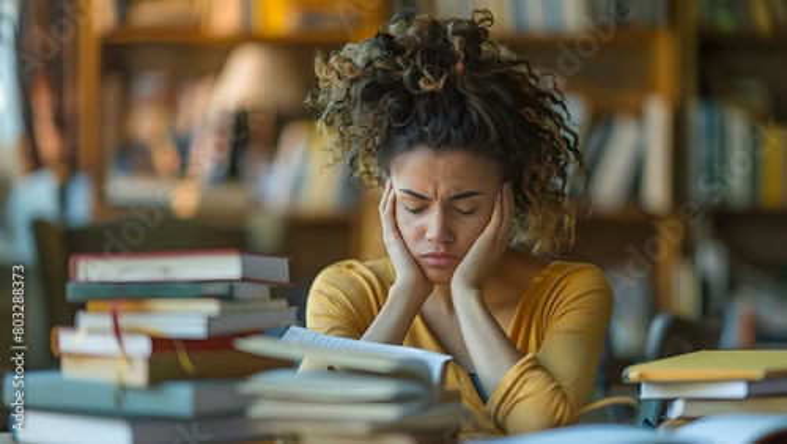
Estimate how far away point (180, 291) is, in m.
1.991
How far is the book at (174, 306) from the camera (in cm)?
198.3
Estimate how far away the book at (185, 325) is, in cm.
196.8
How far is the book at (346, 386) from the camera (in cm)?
188.4
